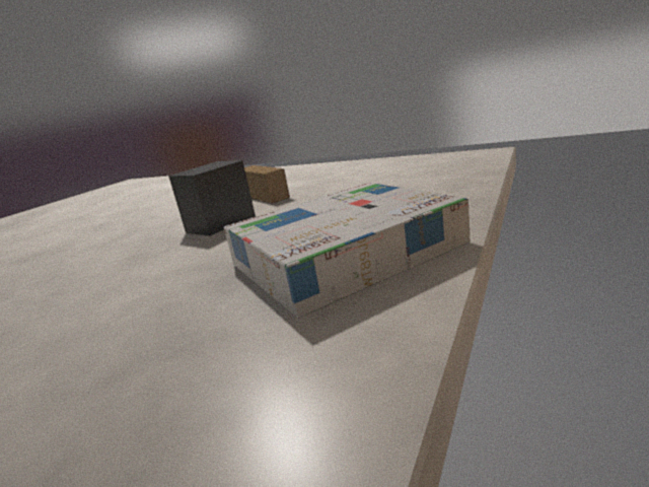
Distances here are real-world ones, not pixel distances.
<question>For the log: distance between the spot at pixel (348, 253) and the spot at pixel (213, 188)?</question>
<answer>Approximately 21.1 centimetres.</answer>
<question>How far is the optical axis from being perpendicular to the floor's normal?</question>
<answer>Approximately 20 degrees.</answer>
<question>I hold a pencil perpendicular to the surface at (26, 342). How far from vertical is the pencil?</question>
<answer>Approximately 0 degrees.</answer>
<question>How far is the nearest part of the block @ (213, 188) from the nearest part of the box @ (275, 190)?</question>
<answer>Approximately 4.0 centimetres.</answer>
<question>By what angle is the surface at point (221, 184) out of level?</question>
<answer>Approximately 90 degrees.</answer>
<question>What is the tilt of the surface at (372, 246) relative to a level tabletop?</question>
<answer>Approximately 90 degrees.</answer>
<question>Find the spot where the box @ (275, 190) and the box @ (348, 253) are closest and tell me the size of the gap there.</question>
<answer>Approximately 14.6 centimetres.</answer>
